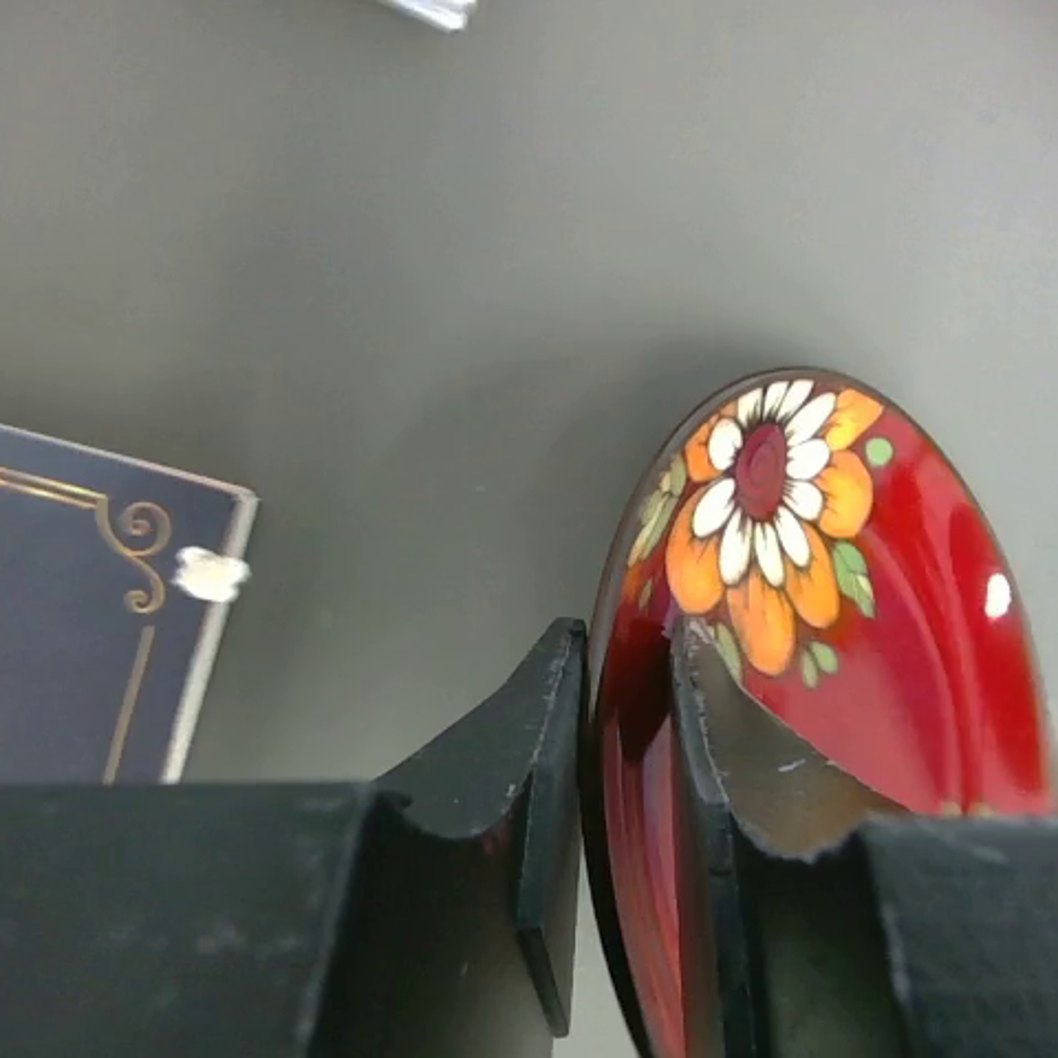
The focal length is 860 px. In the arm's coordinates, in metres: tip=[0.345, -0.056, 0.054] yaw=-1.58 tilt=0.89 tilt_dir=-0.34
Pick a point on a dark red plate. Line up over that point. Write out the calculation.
Dark red plate: at (796, 519)
Spot straight below the gripper: (625, 641)
Offset right in the picture: about 0.045 m
Offset up in the picture: about 0.020 m
Picture right, in the arm's axes = (cos(yaw), sin(yaw)) = (cos(-1.58), sin(-1.58)) = (-0.009, -1.000)
Picture up, in the arm's axes = (-sin(yaw), cos(yaw)) = (1.000, -0.009)
Move = offset right * picture right + offset up * picture up = 0.045 * (-0.009, -1.000) + 0.020 * (1.000, -0.009) = (0.020, -0.045) m
Goal = tip + move = (0.345, -0.056) + (0.020, -0.045) = (0.365, -0.101) m
Distance to move = sqrt(0.020^2 + (-0.045)^2) = 0.049 m
Lined up before moving (within 0.02 m)? 0.049 >= 0.02, so no
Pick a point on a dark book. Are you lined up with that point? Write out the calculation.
Dark book: at (71, 574)
Spot straight below the gripper: (625, 641)
Offset right in the picture: about -0.085 m
Offset up in the picture: about 0.014 m
Picture right, in the arm's axes = (cos(yaw), sin(yaw)) = (cos(-1.58), sin(-1.58)) = (-0.009, -1.000)
Picture up, in the arm's axes = (-sin(yaw), cos(yaw)) = (1.000, -0.009)
Move = offset right * picture right + offset up * picture up = -0.085 * (-0.009, -1.000) + 0.014 * (1.000, -0.009) = (0.015, 0.085) m
Goal = tip + move = (0.345, -0.056) + (0.015, 0.085) = (0.360, 0.029) m
Distance to move = sqrt(0.015^2 + 0.085^2) = 0.086 m
Lined up (within 0.02 m)? 0.086 >= 0.02, so no
